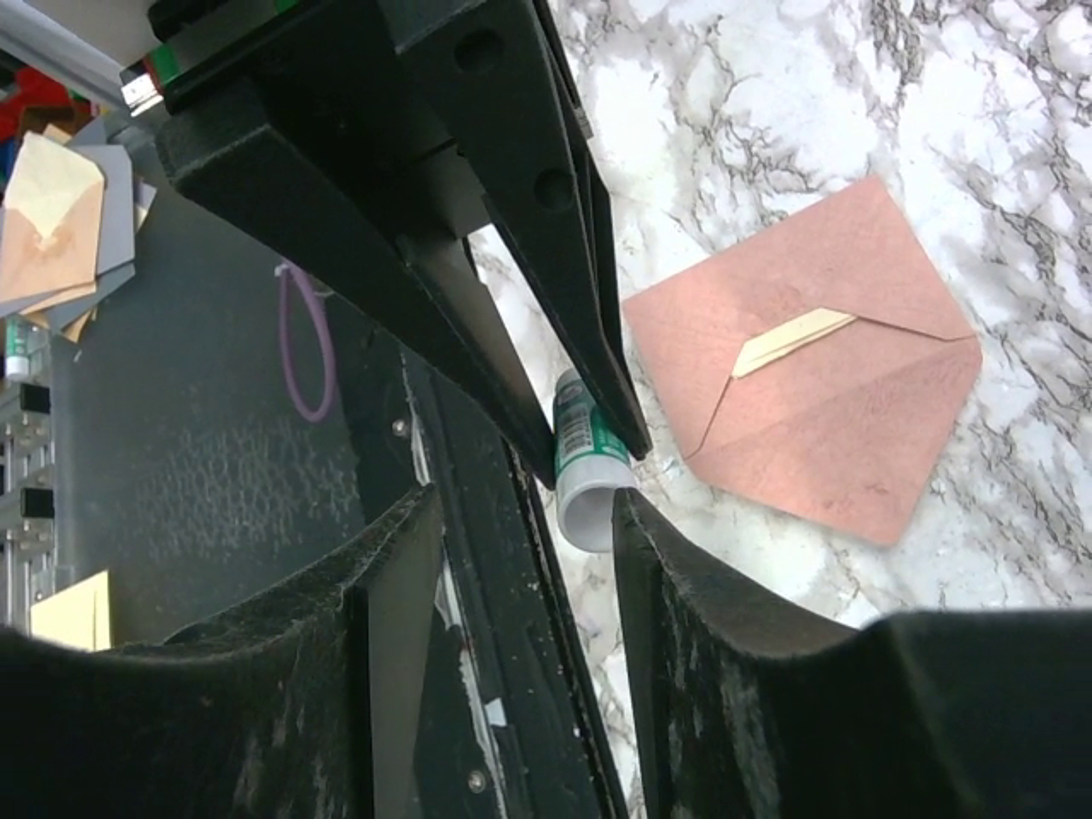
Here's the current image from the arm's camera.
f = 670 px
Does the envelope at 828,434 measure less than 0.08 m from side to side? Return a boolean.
False
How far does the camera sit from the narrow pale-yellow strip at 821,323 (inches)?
About 14.8 in from the camera.
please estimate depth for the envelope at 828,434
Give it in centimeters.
35.9 cm, roughly.
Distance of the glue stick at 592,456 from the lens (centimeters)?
That's 15.7 cm.
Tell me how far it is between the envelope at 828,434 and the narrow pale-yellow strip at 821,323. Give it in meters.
Roughly 0.064 m in a straight line.
